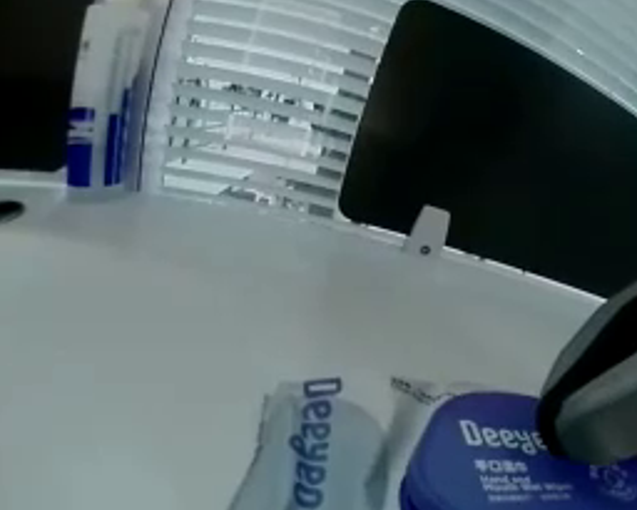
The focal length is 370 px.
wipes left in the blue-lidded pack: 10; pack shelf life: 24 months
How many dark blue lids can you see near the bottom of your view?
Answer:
There is one dark blue lid.
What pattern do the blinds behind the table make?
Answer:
horizontal slats
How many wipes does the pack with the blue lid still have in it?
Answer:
10 wipes
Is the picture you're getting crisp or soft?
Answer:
It's soft and a bit blurry, with little fine detail.
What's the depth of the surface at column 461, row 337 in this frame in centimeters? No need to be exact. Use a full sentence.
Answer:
The surface at column 461, row 337 is at a depth of 26 cm.
